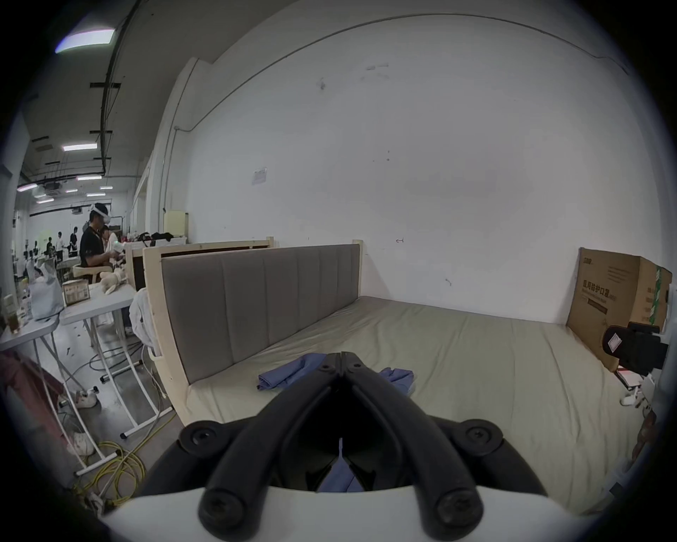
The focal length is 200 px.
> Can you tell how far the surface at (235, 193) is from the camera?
About 79.6 in from the camera.
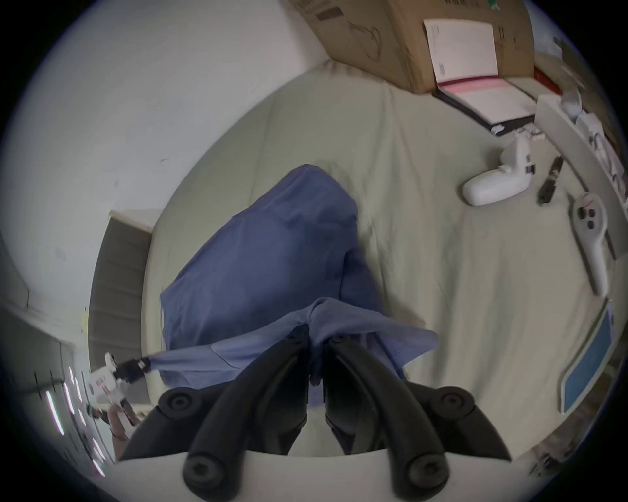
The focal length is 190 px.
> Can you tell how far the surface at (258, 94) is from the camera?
About 23.6 in from the camera.
